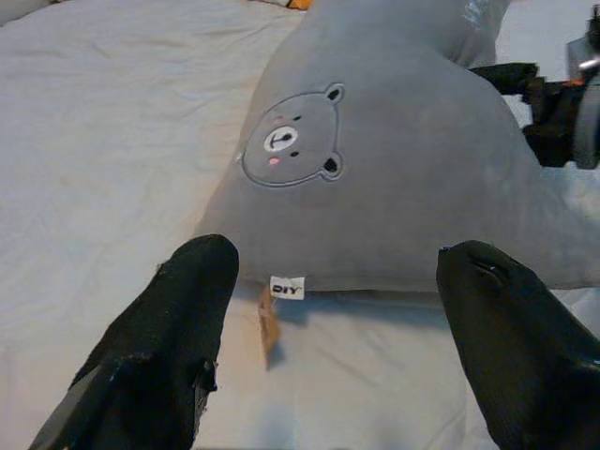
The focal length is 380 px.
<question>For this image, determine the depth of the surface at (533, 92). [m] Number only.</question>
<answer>0.266</answer>
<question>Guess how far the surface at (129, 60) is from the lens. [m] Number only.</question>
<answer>0.614</answer>
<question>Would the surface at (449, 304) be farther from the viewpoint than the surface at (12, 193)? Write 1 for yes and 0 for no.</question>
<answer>0</answer>
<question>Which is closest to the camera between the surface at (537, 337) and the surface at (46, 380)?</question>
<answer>surface at (537, 337)</answer>
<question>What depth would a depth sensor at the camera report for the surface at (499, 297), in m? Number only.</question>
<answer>0.073</answer>
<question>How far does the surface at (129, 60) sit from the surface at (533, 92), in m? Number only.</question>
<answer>0.593</answer>
